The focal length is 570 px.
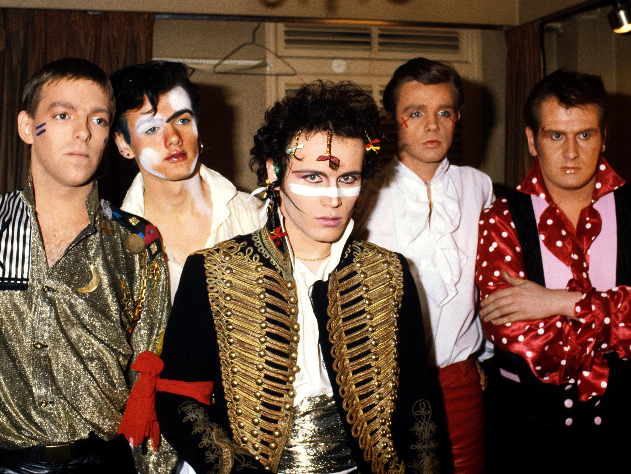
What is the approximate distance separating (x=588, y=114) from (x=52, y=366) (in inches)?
81.7

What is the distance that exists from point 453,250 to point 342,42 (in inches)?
102

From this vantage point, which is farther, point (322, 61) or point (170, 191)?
point (322, 61)

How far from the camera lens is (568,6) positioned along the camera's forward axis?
392 cm

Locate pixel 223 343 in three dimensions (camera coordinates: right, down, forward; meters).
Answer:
(-0.26, 0.30, 1.62)

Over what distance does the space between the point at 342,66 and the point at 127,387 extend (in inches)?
125

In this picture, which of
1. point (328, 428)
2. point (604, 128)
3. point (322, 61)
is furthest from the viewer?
point (322, 61)

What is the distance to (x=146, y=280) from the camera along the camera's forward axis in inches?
78.5

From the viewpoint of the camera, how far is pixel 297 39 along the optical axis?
429cm

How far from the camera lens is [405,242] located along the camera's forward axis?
237 cm

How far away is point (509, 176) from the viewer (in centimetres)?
438

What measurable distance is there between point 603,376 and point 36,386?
1.92m

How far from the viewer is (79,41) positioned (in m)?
3.70

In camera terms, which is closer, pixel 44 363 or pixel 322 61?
pixel 44 363

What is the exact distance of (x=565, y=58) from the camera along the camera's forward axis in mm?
4559

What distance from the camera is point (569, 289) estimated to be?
206 cm

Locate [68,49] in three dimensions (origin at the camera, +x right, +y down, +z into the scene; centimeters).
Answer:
(-160, -121, 370)

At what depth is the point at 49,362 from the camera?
182 centimetres

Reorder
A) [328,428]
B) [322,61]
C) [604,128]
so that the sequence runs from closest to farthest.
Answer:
[328,428]
[604,128]
[322,61]

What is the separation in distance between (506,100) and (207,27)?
92.2 inches

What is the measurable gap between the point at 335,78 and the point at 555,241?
2686mm

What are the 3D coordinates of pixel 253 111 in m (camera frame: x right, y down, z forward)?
(-0.46, -0.93, 4.25)

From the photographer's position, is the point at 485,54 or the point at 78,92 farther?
the point at 485,54
